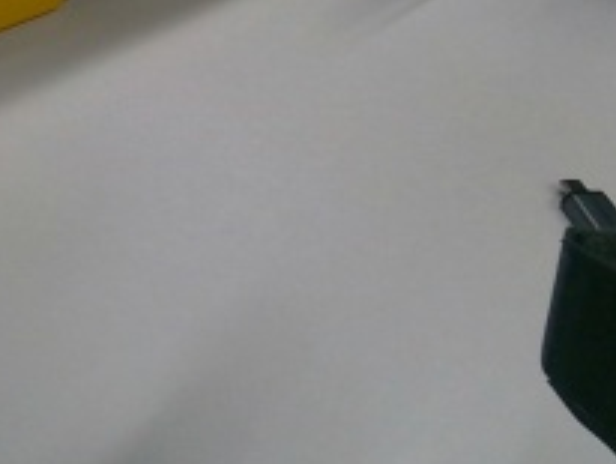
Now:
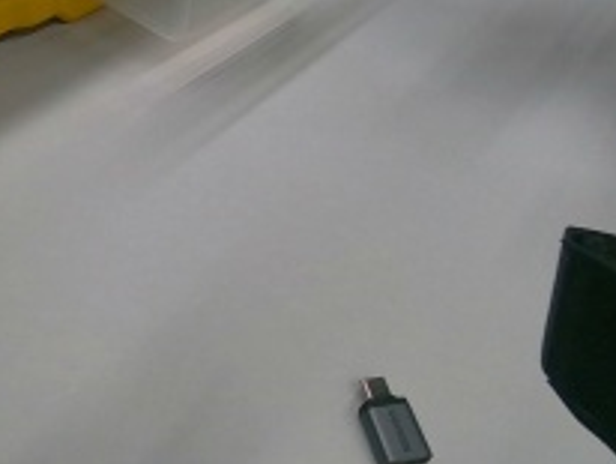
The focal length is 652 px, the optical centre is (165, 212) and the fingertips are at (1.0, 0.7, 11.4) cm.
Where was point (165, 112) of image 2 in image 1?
[348, 1]
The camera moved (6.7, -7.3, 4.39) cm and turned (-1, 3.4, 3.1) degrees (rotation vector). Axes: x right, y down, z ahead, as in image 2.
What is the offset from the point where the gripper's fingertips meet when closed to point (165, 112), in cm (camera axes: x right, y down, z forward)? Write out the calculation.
Match in image 1: (348, 1)
Lens distortion: small
Corrected for the turn = (348, 1) rotated by (1, -3.4, -3.1) degrees = (296, -17)
Disparity in x = 296 - 165 = 131 px
Pixels from centre = 296 - 165 = 131 px
Depth = (focal length · move right - pixels from centre · move ahead) / disparity = (652 · 6.7 - 131 · 4.39) / 131 = (4368.4 - 575.09) / 131 = 3793.31 / 131 = 29.0 cm
Right of the camera = (x - centre x) · depth / focal length = (165 - 165) · 29.0 / 652 = 0.0 cm
Down from the camera = (y - centre y) · depth / focal length = (112 - 212) · 29.0 / 652 = -4.4 cm
From the fingertips = (right, down, depth) - fingertips = (0.0, -4.4, 29.0) - (1.0, 0.7, 11.4) = (-1.0, -5.1, 17.6) cm
Would the fingertips close on that exact spot? no
